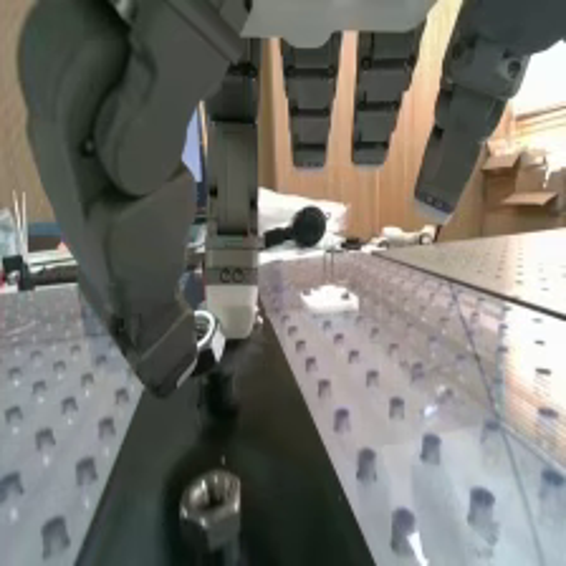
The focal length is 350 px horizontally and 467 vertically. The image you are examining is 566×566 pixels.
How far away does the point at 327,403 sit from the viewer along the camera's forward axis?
155mm

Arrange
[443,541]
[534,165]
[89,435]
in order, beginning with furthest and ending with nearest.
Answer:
1. [534,165]
2. [89,435]
3. [443,541]

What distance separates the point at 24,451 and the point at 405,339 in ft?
0.638

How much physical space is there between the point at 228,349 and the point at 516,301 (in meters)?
0.221

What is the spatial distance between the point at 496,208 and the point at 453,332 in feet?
10.842

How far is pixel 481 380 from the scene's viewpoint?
0.162 meters

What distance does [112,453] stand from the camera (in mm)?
135

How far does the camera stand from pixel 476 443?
0.404ft

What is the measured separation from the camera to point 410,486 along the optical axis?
0.354 ft

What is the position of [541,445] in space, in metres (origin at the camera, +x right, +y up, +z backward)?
(0.089, -0.043, -0.119)

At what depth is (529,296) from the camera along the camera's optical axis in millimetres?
269

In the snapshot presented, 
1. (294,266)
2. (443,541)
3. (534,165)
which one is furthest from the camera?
(534,165)

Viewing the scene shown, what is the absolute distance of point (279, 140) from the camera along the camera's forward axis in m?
2.686

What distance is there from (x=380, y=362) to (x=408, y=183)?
3036 mm

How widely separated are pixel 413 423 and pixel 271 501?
0.067 meters

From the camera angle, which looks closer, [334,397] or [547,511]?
[547,511]

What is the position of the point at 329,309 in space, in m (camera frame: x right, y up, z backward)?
(0.033, -0.016, -0.267)

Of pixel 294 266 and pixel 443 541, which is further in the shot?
pixel 294 266

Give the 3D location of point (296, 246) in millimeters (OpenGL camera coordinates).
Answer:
(33, 87, -1130)

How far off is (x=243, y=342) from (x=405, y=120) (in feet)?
10.092

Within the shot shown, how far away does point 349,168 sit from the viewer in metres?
2.834

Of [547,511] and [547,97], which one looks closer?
[547,511]

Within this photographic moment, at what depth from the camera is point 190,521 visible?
2.86 inches
